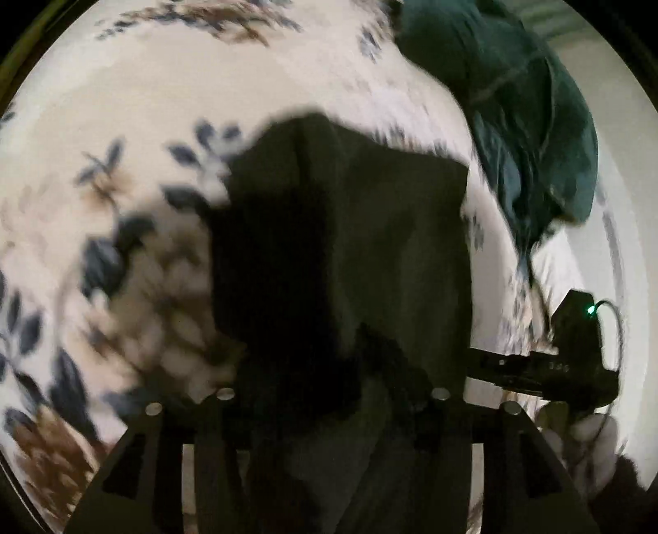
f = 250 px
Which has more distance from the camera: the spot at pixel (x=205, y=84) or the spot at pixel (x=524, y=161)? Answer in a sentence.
The spot at pixel (x=524, y=161) is further.
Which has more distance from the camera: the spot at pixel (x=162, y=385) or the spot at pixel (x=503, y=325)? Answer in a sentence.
The spot at pixel (x=503, y=325) is further.
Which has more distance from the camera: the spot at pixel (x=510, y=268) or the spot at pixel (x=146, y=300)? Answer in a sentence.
The spot at pixel (x=510, y=268) is further.
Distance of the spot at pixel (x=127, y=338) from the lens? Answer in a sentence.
I'd estimate 10.3 centimetres.
